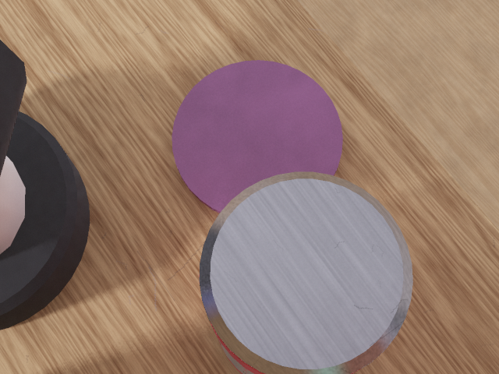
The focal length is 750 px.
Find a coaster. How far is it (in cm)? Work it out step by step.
Pixel: (253, 129)
Edge pixels: (174, 155), (332, 103)
Size in the image = sqrt((332 - 174)^2 + (155 - 103)^2) = 166 px
Real size ≈ 8.6 cm
Depth = focal length * real size / size in the image = 750 * 8.6 / 166 = 38.9 cm
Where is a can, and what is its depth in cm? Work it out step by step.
Pixel: (305, 276)
Edge pixels: (199, 273), (412, 273)
Size in the image = 412 - 199 = 213 px
Real size ≈ 7.3 cm
Depth = focal length * real size / size in the image = 750 * 7.3 / 213 = 25.7 cm
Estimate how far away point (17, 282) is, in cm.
33.2
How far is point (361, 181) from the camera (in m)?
0.381
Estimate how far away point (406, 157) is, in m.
0.385
